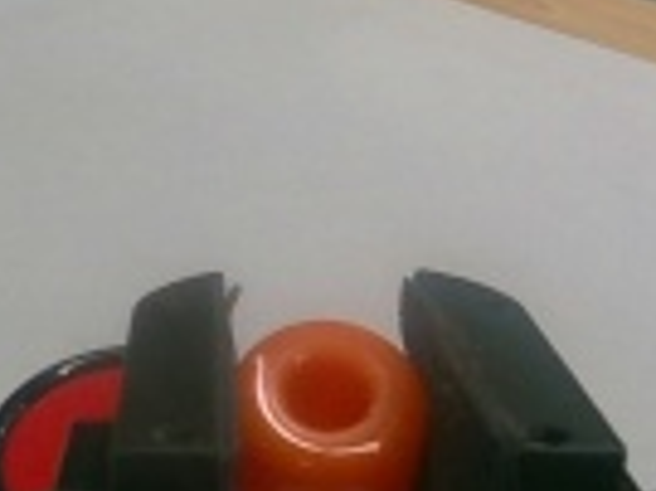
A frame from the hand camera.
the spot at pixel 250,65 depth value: 41.7cm.
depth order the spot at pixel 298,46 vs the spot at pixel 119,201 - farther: The spot at pixel 298,46.
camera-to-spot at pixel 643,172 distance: 35.0cm.
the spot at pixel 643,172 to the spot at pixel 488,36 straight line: 11.2cm.
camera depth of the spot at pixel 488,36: 43.7cm.
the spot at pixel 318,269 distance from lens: 30.7cm.
